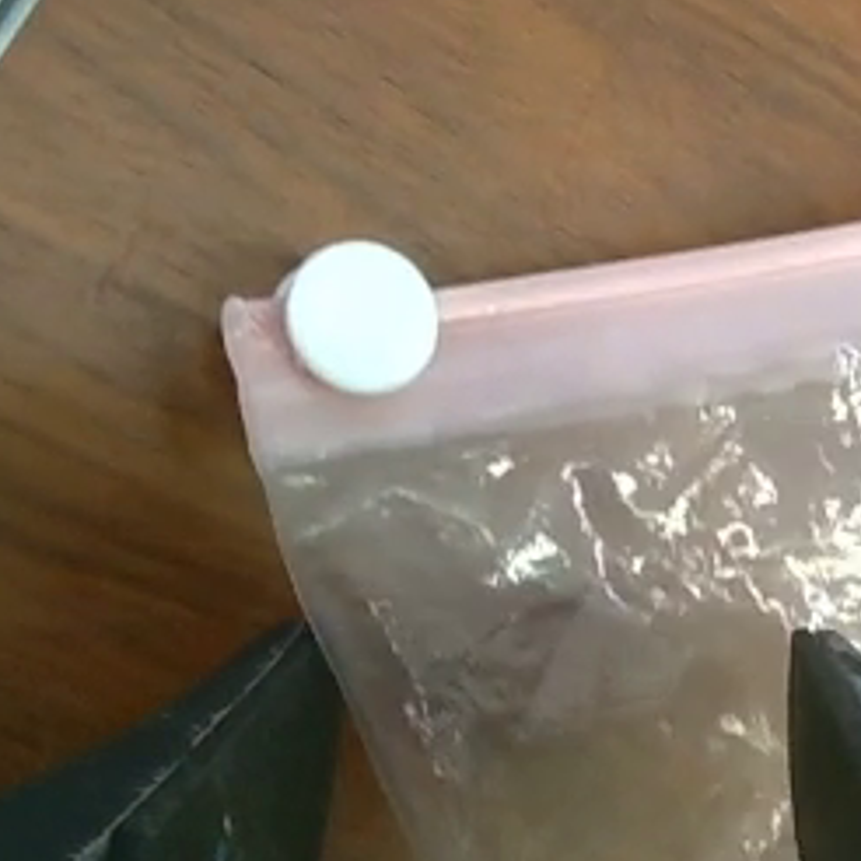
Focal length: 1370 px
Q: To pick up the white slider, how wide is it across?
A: 1.5 cm.
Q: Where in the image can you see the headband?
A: Headband not found.
